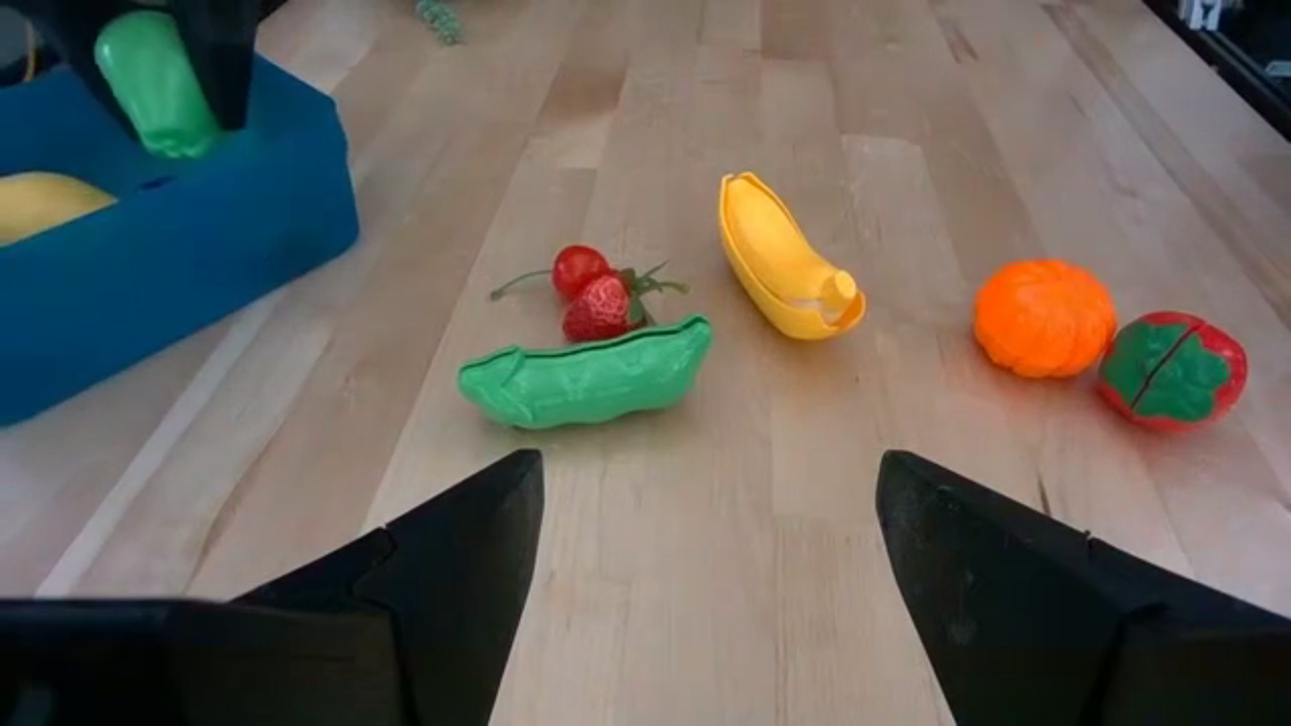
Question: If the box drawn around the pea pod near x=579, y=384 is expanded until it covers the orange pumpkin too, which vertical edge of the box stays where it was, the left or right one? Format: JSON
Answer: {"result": "left"}

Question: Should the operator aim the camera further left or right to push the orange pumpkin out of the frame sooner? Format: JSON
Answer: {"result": "left"}

